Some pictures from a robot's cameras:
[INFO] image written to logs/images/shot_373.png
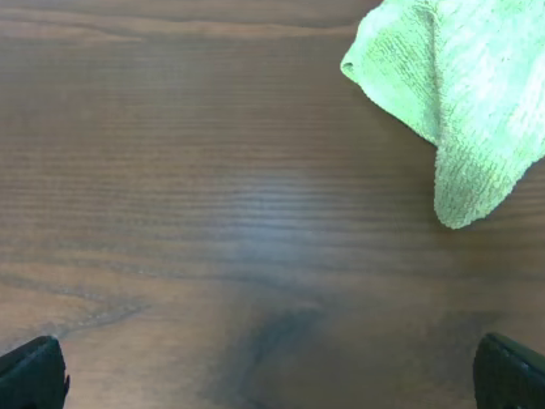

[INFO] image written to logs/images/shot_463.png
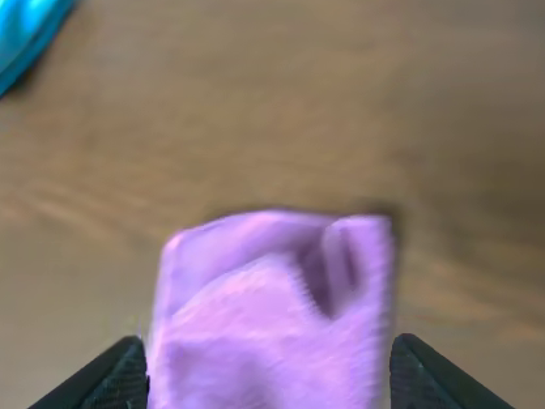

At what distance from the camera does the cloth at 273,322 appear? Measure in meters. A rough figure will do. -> 0.25 meters
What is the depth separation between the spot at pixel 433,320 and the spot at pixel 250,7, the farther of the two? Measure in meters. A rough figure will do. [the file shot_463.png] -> 0.09 meters
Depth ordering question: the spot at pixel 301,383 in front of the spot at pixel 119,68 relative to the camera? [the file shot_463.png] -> yep
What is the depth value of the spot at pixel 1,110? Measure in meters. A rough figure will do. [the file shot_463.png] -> 0.37 meters
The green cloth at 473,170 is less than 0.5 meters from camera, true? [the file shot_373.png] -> yep
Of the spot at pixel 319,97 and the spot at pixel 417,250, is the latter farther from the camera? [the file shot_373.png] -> nope
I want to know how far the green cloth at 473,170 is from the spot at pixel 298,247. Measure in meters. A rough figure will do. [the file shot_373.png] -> 0.09 meters
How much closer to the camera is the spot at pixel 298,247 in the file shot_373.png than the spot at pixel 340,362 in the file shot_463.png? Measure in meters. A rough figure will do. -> 0.04 meters
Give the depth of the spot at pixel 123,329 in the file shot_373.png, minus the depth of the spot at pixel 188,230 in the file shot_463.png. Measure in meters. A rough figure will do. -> -0.10 meters
